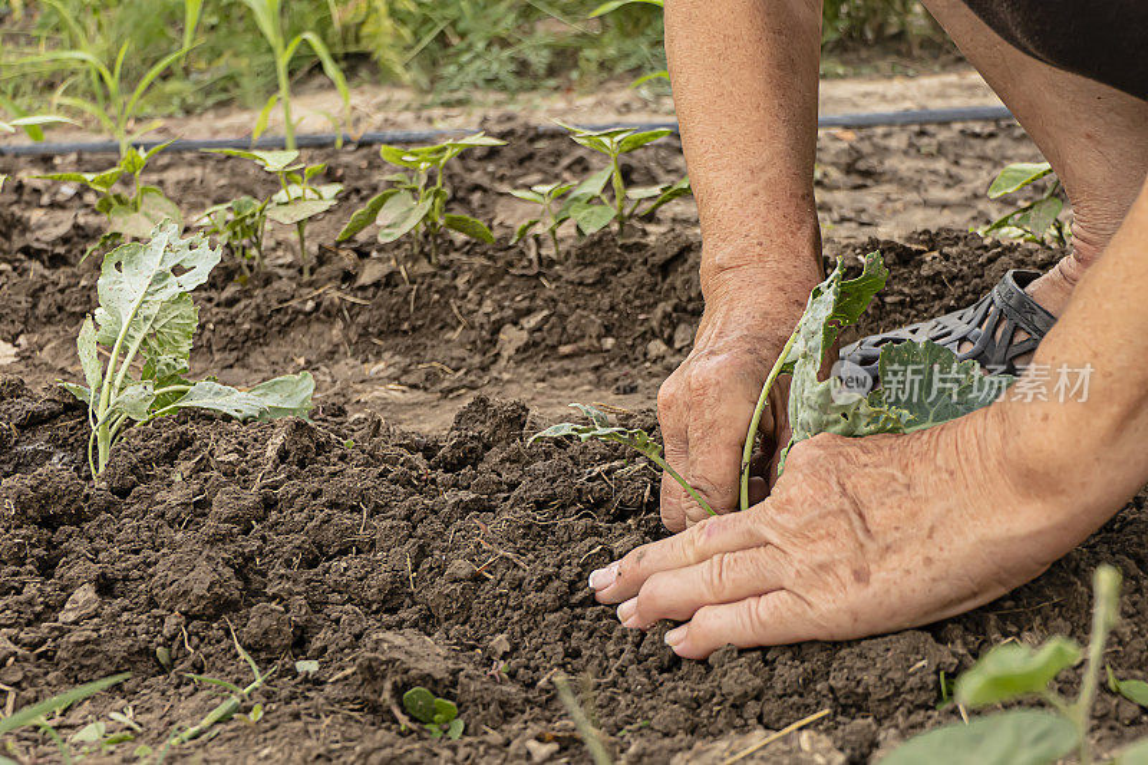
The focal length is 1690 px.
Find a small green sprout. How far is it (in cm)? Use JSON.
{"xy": [160, 345], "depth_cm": 79.7}
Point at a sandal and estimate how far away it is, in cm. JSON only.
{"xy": [972, 327], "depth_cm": 81.0}
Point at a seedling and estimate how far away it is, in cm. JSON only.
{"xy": [896, 362], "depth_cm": 66.1}
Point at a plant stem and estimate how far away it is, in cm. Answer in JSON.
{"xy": [758, 418], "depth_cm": 65.9}
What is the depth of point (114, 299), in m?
0.798
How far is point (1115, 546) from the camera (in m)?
0.671
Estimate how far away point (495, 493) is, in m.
0.753
